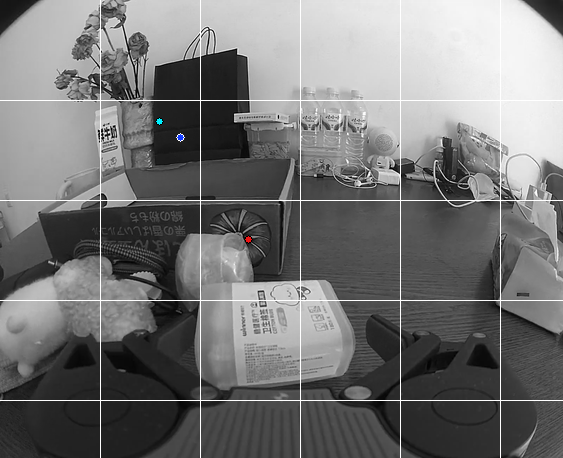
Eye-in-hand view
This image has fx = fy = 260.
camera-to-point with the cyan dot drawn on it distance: 577 mm.
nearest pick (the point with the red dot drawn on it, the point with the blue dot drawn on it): The point with the red dot drawn on it.
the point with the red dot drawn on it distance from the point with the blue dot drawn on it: 528 mm.
